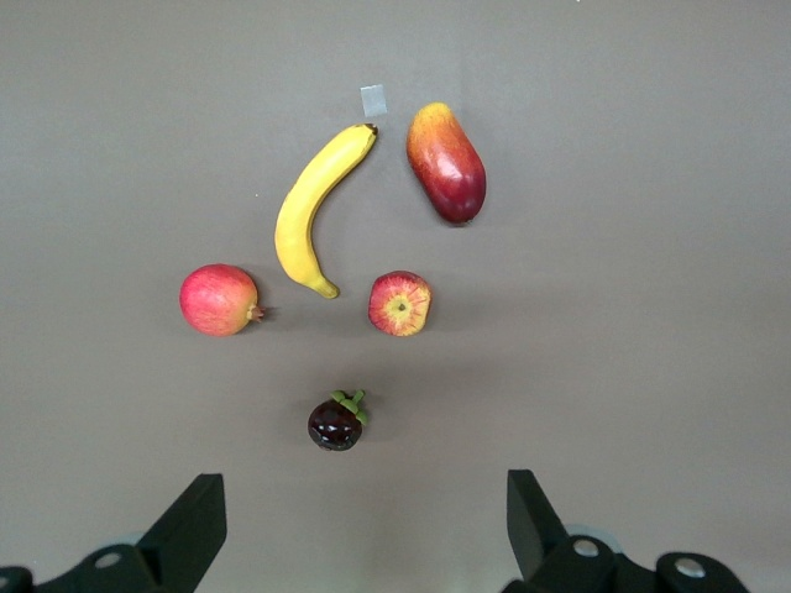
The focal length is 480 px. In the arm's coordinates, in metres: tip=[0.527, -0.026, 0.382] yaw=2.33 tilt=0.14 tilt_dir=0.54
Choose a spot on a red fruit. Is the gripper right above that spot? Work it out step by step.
Red fruit: at (218, 299)
Where the gripper would land: (398, 291)
Error right in the image: about -0.184 m
Error up in the image: about -0.006 m
Image right, in the arm's axes = (cos(yaw), sin(yaw)) = (cos(2.33), sin(2.33)) = (-0.688, 0.725)
Image up, in the arm's axes = (-sin(yaw), cos(yaw)) = (-0.725, -0.688)
Move = error right * image right + error up * image up = -0.184 * (-0.688, 0.725) + (-0.006) * (-0.725, -0.688) = (0.131, -0.129) m
New position = tip + move = (0.527, -0.026) + (0.131, -0.129) = (0.658, -0.155) m
Length of the move = sqrt(0.131^2 + (-0.129)^2) = 0.184 m
Lined up (within 0.02 m)? 0.184 >= 0.02, so no
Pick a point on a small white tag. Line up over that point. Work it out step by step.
Small white tag: at (375, 105)
Where the gripper would land: (398, 291)
Error right in the image: about -0.024 m
Error up in the image: about 0.188 m
Image right, in the arm's axes = (cos(yaw), sin(yaw)) = (cos(2.33), sin(2.33)) = (-0.688, 0.725)
Image up, in the arm's axes = (-sin(yaw), cos(yaw)) = (-0.725, -0.688)
Move = error right * image right + error up * image up = -0.024 * (-0.688, 0.725) + 0.188 * (-0.725, -0.688) = (-0.120, -0.147) m
New position = tip + move = (0.527, -0.026) + (-0.120, -0.147) = (0.407, -0.173) m
Length of the move = sqrt((-0.120)^2 + (-0.147)^2) = 0.190 m
Lined up already (within 0.02 m)? 0.190 >= 0.02, so no
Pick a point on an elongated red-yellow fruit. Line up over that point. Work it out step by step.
Elongated red-yellow fruit: at (446, 163)
Where the gripper would land: (398, 291)
Error right in the image: about 0.048 m
Error up in the image: about 0.124 m
Image right, in the arm's axes = (cos(yaw), sin(yaw)) = (cos(2.33), sin(2.33)) = (-0.688, 0.725)
Image up, in the arm's axes = (-sin(yaw), cos(yaw)) = (-0.725, -0.688)
Move = error right * image right + error up * image up = 0.048 * (-0.688, 0.725) + 0.124 * (-0.725, -0.688) = (-0.123, -0.051) m
New position = tip + move = (0.527, -0.026) + (-0.123, -0.051) = (0.404, -0.077) m
Length of the move = sqrt((-0.123)^2 + (-0.051)^2) = 0.133 m
Lined up already (within 0.02 m)? 0.133 >= 0.02, so no
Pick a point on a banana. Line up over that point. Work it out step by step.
Banana: at (347, 148)
Where the gripper would land: (398, 291)
Error right in the image: about -0.050 m
Error up in the image: about 0.142 m
Image right, in the arm's axes = (cos(yaw), sin(yaw)) = (cos(2.33), sin(2.33)) = (-0.688, 0.725)
Image up, in the arm's axes = (-sin(yaw), cos(yaw)) = (-0.725, -0.688)
Move = error right * image right + error up * image up = -0.050 * (-0.688, 0.725) + 0.142 * (-0.725, -0.688) = (-0.069, -0.134) m
New position = tip + move = (0.527, -0.026) + (-0.069, -0.134) = (0.458, -0.160) m
Length of the move = sqrt((-0.069)^2 + (-0.134)^2) = 0.151 m
Lined up already (within 0.02 m)? 0.151 >= 0.02, so no
